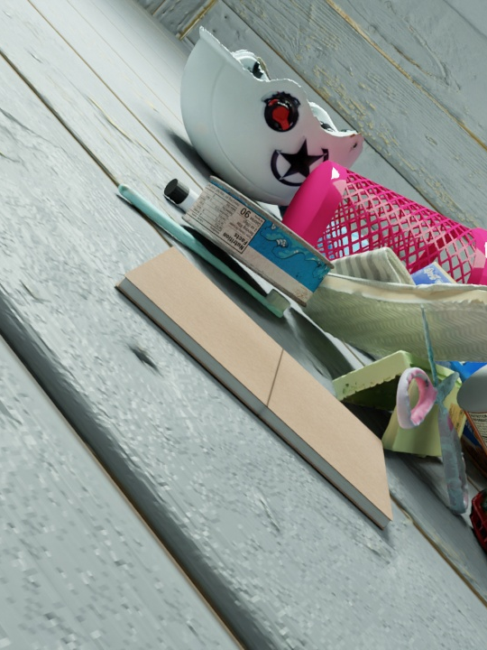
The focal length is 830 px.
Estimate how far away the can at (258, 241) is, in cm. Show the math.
Edge pixels: (198, 198), (319, 285)
Real size across the view ≈ 12.8 cm
Size in pixels = sqrt((319 - 198)^2 + (285 - 198)^2) = 149 px
Distance from the camera = focal length * real size / size in pixels = 830 * 12.8 / 149 = 71.3 cm
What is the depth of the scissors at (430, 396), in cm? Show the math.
Edge pixels: (421, 305), (464, 514)
Real size across the view ≈ 16.3 cm
Size in pixels = sqrt((464 - 421)^2 + (514 - 305)^2) = 213 px
Distance from the camera = focal length * real size / size in pixels = 830 * 16.3 / 213 = 63.5 cm
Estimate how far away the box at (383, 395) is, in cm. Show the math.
Edge pixels: (357, 369), (439, 458)
Real size across the view ≈ 10.5 cm
Size in pixels = sqrt((439 - 357)^2 + (458 - 369)^2) = 121 px
Distance from the camera = focal length * real size / size in pixels = 830 * 10.5 / 121 = 72.0 cm
